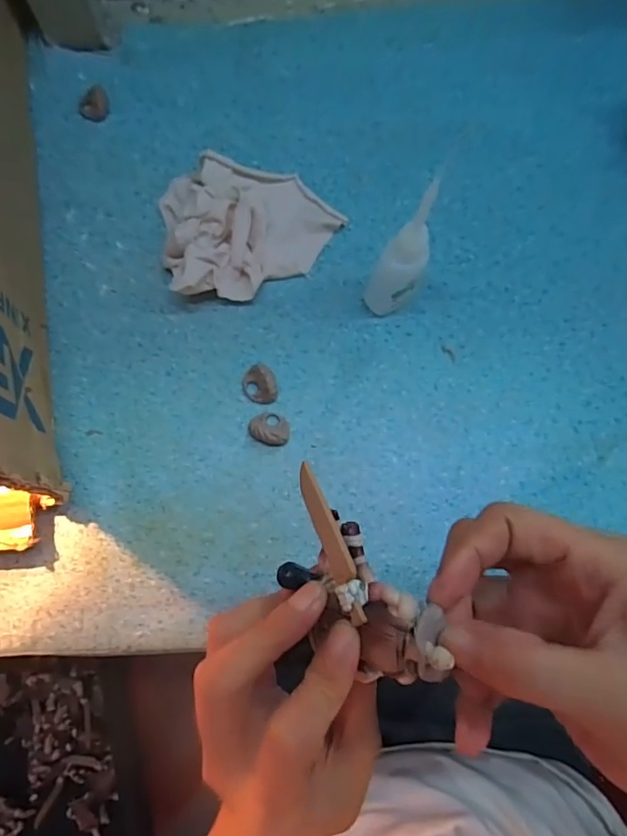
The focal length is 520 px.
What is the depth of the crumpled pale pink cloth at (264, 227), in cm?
31.5
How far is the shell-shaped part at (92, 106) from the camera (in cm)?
34.8
